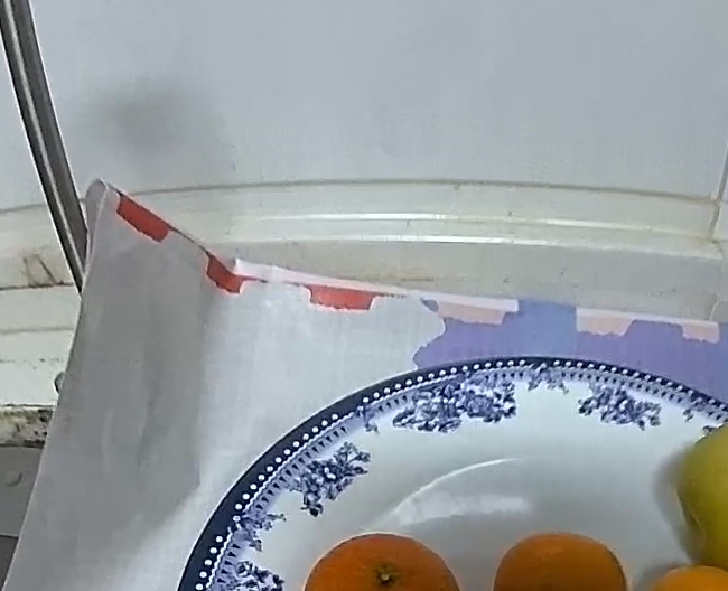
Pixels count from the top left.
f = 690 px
depth excess of the spot at (296, 37) over the spot at (193, 562): 6.4 cm
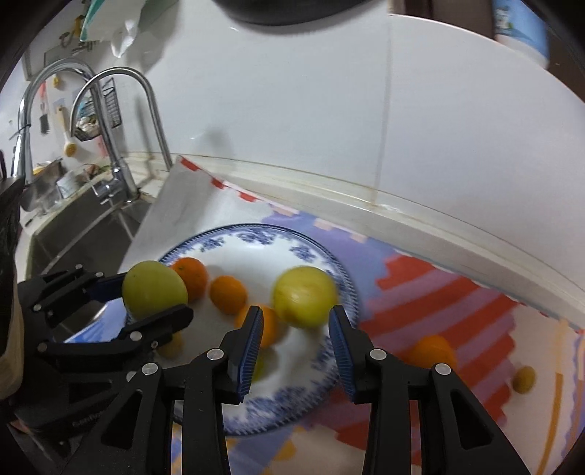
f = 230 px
depth excess of the spot at (460, 338) over the spot at (461, 401): 11.4 cm
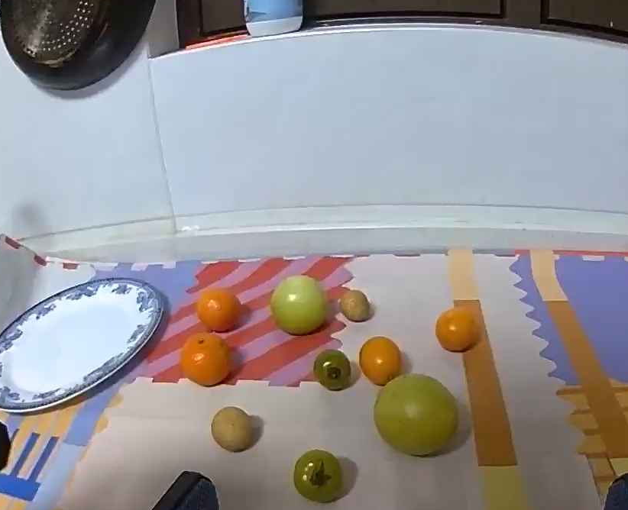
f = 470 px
depth excess of the spot at (450, 35) over the spot at (244, 455): 11.5 cm
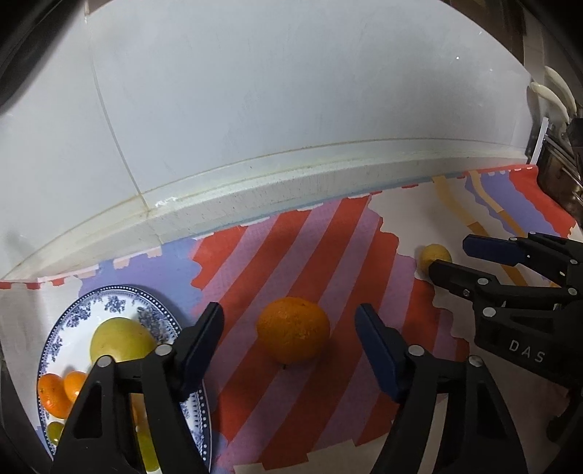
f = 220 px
depth excess of the spot at (390, 300) over the spot at (469, 287): 4.8 cm
